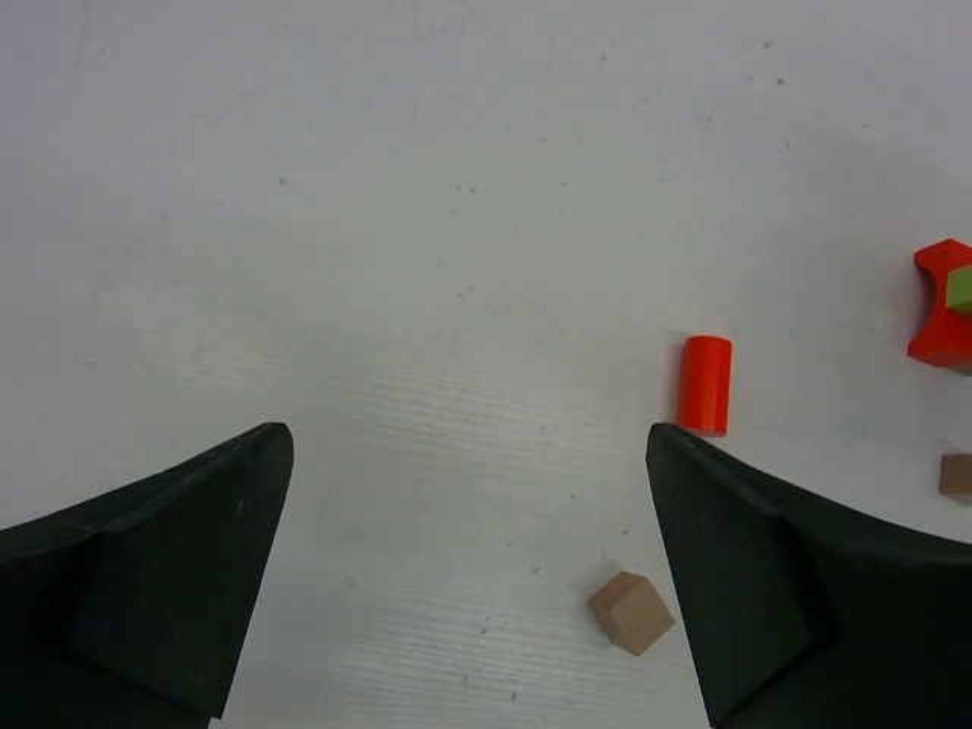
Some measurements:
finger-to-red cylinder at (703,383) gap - 20.2 centimeters
